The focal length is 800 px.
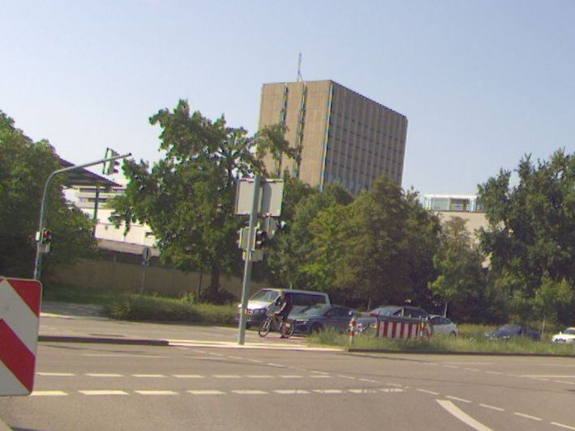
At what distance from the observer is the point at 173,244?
158ft

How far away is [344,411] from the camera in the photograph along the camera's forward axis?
10.7 m

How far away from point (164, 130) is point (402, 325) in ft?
88.0

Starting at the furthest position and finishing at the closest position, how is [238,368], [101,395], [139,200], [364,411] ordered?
[139,200]
[238,368]
[364,411]
[101,395]

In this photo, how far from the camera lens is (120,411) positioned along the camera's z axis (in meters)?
9.21

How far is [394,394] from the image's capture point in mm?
12640

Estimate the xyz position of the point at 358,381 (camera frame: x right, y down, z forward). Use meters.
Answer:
(1.25, 2.86, 14.18)

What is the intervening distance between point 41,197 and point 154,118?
1436 cm

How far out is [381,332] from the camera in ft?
84.1

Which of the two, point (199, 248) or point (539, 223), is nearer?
point (199, 248)

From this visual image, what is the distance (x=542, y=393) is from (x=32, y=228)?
31508 mm

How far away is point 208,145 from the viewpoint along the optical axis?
177 feet

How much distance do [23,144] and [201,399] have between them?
28627mm

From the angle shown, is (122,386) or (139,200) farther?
(139,200)

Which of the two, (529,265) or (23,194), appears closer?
(23,194)

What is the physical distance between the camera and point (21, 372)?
569cm

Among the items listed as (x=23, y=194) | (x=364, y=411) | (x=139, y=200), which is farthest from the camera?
(x=139, y=200)

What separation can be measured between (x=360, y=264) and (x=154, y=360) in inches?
1875

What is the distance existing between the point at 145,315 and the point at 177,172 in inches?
617

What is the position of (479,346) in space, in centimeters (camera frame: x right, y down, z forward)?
(700, 458, 2847)

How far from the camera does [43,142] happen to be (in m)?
40.8

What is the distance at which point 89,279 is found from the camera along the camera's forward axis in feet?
183

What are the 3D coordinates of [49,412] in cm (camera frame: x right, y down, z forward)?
(-241, 198, 869)
